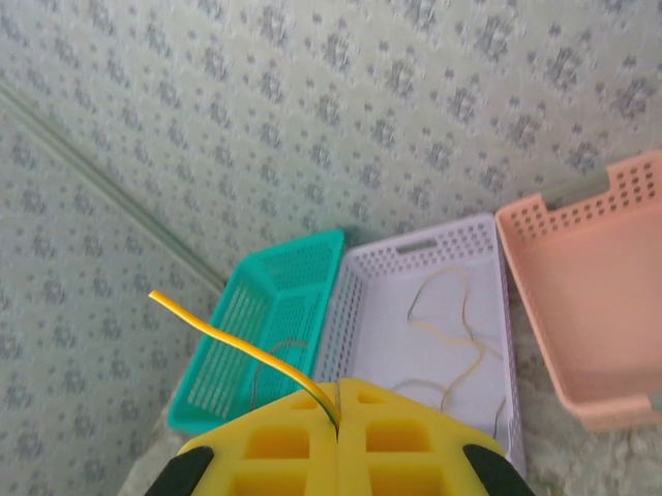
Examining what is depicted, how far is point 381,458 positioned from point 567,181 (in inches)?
23.71

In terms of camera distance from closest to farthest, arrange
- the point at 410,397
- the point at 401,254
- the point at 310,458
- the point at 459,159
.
the point at 310,458, the point at 410,397, the point at 459,159, the point at 401,254

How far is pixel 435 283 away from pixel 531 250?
5.78 inches

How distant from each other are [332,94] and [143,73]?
307 millimetres

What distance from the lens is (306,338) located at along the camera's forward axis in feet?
2.37

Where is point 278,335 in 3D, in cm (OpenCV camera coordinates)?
(-10.2, 16.6, 77.0)

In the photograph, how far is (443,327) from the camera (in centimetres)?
58.4

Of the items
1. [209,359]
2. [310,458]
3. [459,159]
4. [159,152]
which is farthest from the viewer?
[159,152]

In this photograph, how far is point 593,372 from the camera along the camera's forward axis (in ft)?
1.45

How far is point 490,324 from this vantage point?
0.54 m

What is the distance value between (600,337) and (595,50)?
1.042ft

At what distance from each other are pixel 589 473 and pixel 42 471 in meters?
0.83

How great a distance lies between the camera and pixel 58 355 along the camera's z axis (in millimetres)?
745

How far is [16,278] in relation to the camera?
0.71 metres

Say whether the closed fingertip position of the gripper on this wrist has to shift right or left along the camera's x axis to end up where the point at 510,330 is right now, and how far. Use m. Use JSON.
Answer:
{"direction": "right", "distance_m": 0.211}

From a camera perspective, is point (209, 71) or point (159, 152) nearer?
point (209, 71)

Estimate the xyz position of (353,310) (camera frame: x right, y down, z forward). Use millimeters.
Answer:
(34, 102, 666)

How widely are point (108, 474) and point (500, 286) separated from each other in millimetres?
810

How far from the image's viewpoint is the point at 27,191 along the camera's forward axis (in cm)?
74.7

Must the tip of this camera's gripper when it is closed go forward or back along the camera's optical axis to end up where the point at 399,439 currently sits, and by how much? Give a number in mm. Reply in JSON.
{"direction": "back", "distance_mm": 21}

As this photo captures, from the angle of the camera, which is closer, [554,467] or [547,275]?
[554,467]

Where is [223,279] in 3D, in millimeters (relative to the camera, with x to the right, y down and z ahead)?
(-282, 81, 1050)

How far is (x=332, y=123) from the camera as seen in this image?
1.951 feet

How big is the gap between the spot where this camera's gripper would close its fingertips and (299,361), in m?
0.62

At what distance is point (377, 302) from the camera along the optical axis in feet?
2.25

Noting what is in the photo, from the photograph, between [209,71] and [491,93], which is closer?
[491,93]

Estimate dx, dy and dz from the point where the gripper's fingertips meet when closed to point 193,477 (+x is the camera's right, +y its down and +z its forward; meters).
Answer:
(-0.021, -0.003, -0.037)
